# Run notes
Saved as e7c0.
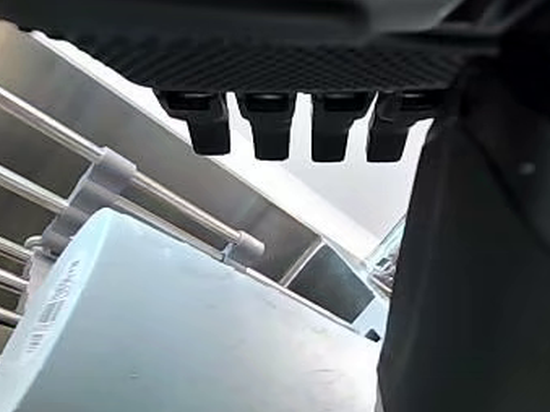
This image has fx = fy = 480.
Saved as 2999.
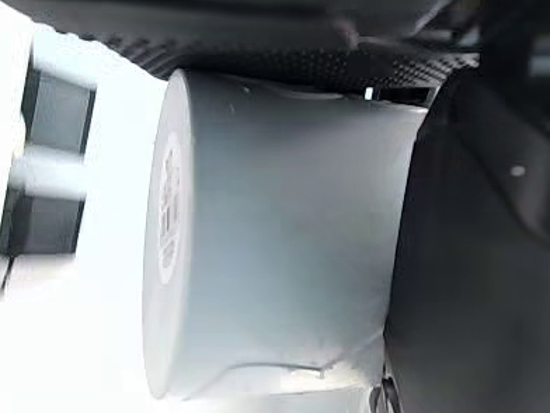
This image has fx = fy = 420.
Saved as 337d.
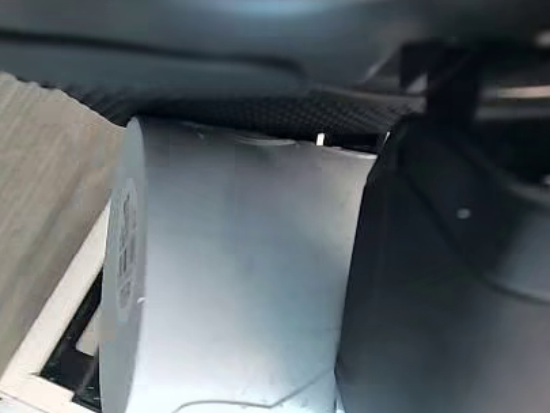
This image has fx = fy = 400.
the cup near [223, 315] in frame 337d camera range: 0.07 metres
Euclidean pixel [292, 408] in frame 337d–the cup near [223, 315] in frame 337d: 0.02 metres
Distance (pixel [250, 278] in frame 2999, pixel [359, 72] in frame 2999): 0.04 metres
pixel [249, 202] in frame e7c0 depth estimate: 0.44 metres
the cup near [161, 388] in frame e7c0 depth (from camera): 0.12 metres
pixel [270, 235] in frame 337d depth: 0.08 metres
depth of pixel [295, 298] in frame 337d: 0.07 metres
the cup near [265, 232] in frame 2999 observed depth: 0.07 metres
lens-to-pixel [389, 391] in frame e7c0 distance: 0.07 metres
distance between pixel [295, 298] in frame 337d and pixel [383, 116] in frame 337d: 0.04 metres
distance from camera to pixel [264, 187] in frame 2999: 0.07 metres
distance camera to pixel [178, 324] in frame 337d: 0.07 metres
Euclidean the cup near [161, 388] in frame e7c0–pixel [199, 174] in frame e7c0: 0.30 metres
